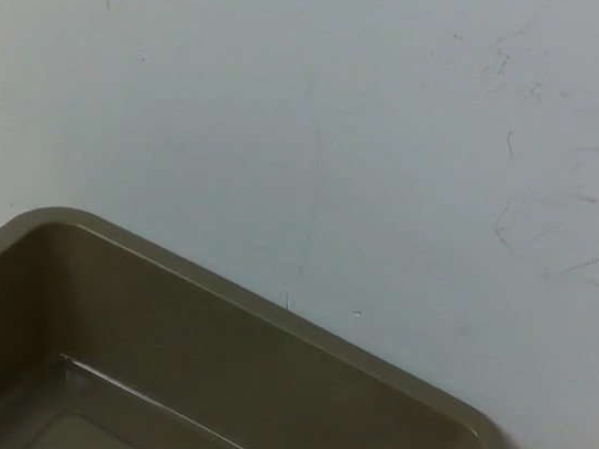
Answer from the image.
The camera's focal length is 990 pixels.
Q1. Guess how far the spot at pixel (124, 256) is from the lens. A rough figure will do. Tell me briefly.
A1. Close to 56 centimetres.

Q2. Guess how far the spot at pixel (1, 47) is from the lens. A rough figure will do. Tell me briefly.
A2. Close to 54 centimetres.

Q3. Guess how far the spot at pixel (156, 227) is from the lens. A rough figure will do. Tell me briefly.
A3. Close to 56 centimetres.

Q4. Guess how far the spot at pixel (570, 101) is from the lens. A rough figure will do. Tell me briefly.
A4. Close to 42 centimetres.

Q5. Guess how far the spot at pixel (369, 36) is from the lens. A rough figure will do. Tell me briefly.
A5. Close to 44 centimetres.

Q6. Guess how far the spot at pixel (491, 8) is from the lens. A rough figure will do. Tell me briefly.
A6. Close to 41 centimetres.

